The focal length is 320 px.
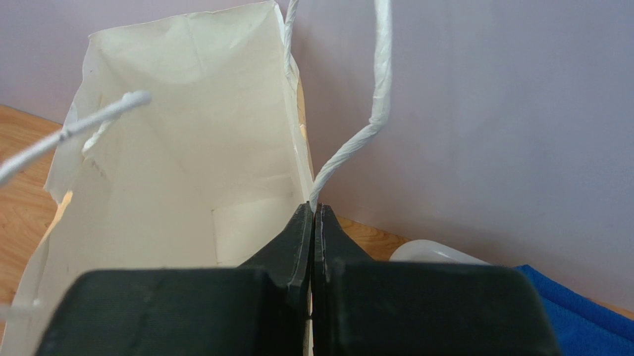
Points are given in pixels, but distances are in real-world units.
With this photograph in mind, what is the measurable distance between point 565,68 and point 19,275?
59.8cm

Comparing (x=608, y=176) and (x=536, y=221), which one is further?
(x=536, y=221)

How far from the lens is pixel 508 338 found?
2.9 centimetres

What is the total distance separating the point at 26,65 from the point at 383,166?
1.487 feet

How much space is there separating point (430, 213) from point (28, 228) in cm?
52.9

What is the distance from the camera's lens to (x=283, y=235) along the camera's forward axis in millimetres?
105

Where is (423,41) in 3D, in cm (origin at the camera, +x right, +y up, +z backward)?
(7.1, 8.7, -20.4)

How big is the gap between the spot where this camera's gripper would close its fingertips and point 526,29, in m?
0.16

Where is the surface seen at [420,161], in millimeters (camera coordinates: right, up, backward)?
(100, 14, -297)

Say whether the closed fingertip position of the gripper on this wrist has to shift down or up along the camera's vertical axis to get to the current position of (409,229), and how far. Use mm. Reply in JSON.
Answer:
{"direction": "down", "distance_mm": 49}

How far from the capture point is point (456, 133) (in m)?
0.26

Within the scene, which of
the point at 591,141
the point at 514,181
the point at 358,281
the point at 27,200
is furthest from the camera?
the point at 27,200

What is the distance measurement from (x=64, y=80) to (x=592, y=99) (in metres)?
0.53

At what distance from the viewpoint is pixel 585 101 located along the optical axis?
0.20 metres

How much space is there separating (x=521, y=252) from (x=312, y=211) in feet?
1.07

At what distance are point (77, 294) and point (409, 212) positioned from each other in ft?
1.20

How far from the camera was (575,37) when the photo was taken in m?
0.17

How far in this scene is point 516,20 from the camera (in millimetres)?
175

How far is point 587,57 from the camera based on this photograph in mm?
179

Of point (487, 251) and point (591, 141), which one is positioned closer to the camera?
point (591, 141)

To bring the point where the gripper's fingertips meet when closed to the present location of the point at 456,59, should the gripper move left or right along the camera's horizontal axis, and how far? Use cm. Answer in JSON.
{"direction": "right", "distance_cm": 9.4}

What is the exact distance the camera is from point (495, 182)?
0.937 ft

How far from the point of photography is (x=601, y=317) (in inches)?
10.44

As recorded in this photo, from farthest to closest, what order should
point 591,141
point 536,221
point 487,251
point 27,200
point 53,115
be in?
1. point 53,115
2. point 27,200
3. point 487,251
4. point 536,221
5. point 591,141

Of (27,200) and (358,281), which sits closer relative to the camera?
(358,281)

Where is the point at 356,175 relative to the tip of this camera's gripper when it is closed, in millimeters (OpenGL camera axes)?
(49, 18, -202)

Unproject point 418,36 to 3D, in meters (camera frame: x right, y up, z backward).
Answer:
(0.067, 0.090, -0.202)
